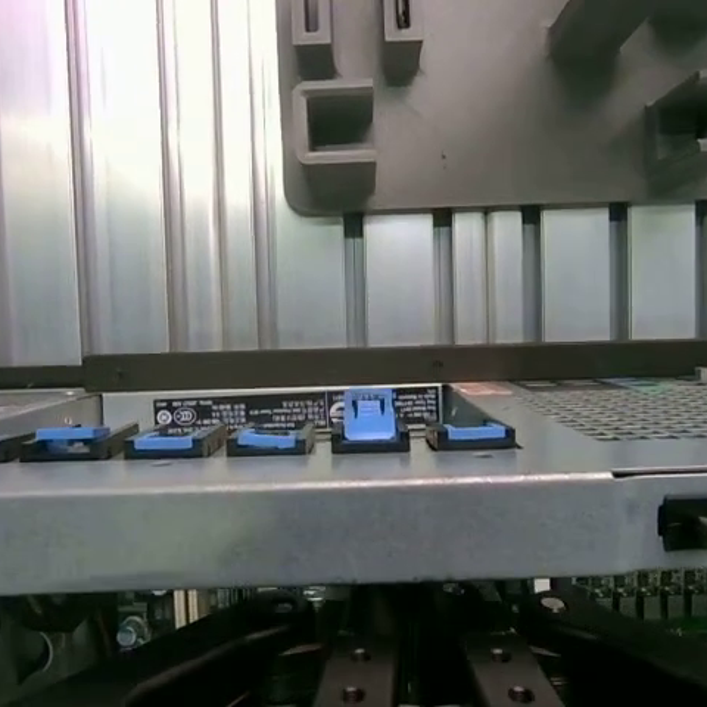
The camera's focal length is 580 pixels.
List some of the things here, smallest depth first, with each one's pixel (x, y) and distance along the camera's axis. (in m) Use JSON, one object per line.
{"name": "blue and black latch", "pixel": [162, 442], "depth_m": 0.112}
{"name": "blue and black latch", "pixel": [71, 442], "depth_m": 0.112}
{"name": "blue and black latch", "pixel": [489, 433], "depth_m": 0.113}
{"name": "blue and black latch", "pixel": [248, 441], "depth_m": 0.113}
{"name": "blue and black latch", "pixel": [370, 423], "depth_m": 0.121}

